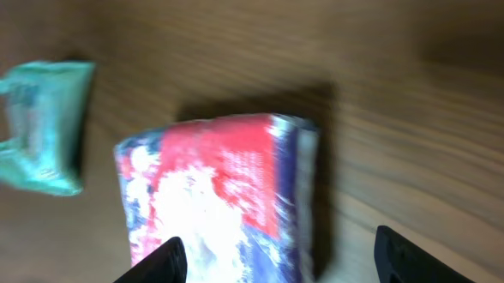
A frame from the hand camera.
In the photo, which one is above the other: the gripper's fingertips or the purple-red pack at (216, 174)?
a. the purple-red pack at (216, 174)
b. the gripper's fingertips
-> a. the purple-red pack at (216, 174)
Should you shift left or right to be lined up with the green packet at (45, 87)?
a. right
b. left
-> b. left
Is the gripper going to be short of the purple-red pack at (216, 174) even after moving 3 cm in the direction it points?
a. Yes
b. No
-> a. Yes
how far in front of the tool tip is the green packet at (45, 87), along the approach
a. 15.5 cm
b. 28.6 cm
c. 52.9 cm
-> a. 15.5 cm
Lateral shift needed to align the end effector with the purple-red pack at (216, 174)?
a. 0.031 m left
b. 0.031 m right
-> a. 0.031 m left
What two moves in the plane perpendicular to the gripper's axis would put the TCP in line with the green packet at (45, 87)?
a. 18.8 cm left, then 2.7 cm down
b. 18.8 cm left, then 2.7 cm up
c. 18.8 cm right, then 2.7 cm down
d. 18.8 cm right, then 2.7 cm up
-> b. 18.8 cm left, then 2.7 cm up
